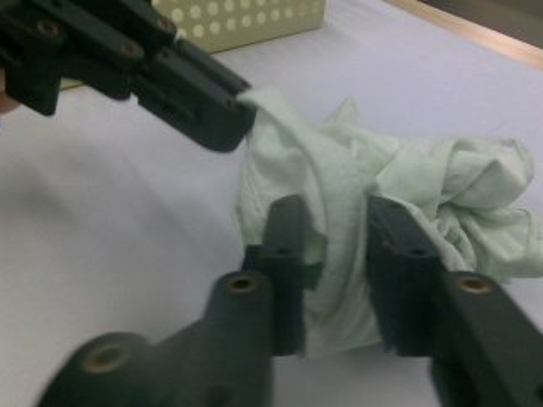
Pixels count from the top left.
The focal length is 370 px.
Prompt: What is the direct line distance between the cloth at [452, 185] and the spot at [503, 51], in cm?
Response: about 35.6 centimetres

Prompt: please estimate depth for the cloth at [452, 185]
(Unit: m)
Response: about 0.114 metres

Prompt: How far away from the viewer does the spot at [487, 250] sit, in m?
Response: about 0.121 metres

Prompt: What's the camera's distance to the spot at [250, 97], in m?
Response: about 0.126 metres

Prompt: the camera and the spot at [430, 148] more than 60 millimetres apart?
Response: yes

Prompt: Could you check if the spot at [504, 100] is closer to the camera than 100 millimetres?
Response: no

